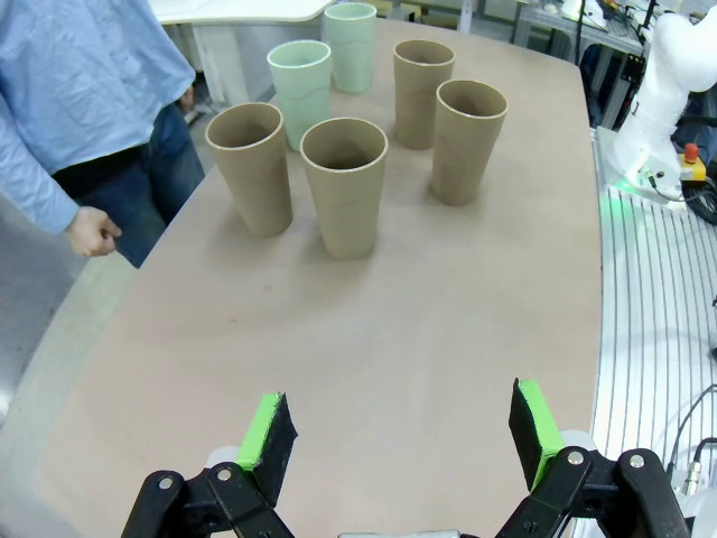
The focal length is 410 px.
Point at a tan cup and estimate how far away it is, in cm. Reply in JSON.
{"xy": [248, 174], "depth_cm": 42.3}
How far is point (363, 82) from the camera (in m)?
0.700
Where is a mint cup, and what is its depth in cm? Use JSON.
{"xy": [295, 75], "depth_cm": 49.2}
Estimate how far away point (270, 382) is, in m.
0.421
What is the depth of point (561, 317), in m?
0.458
